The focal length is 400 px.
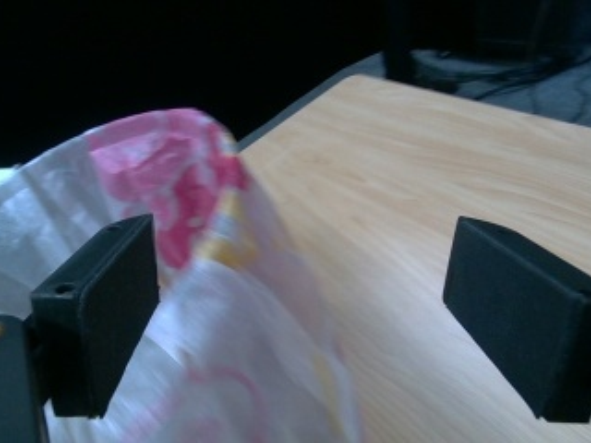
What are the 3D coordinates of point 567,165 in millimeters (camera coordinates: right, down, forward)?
(282, -59, 440)

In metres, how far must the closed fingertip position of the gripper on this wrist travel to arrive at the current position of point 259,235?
0.053

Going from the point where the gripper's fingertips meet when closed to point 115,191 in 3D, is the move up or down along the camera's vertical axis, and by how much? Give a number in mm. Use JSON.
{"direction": "up", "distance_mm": 29}

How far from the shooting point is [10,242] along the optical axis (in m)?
0.241

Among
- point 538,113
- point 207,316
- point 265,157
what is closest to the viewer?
point 207,316

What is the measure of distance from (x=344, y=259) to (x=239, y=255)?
0.309 meters

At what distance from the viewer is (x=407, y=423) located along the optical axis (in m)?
0.313

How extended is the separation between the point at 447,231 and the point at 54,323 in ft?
1.355

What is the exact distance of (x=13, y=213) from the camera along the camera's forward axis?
0.795 ft

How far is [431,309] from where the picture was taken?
14.65 inches

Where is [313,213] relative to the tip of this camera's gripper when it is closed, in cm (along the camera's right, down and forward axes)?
(2.2, -1.9, 39.5)

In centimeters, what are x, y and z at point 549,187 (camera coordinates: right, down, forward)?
(25.6, -3.5, 42.7)

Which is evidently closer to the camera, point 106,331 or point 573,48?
point 106,331

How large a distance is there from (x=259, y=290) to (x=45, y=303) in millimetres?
93

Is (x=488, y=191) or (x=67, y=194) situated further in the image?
(x=488, y=191)

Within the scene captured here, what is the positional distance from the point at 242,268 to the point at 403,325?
10.45 inches

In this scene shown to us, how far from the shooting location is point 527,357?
7.9cm

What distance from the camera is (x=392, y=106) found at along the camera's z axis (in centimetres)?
62.1

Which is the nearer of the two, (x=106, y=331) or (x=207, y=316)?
(x=106, y=331)

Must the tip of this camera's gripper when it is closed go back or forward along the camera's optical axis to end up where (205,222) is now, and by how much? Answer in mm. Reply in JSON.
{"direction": "forward", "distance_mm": 147}

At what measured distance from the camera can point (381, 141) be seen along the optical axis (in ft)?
1.859

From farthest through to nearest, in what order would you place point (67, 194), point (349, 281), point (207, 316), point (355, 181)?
1. point (355, 181)
2. point (349, 281)
3. point (67, 194)
4. point (207, 316)

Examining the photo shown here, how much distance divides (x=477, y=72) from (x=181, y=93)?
44.11 inches

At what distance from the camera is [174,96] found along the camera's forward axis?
128.3 cm

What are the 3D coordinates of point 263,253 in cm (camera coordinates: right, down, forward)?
(-1.3, 1.3, 16.0)

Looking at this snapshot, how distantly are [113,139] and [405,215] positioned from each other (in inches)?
12.74

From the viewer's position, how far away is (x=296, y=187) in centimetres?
55.6
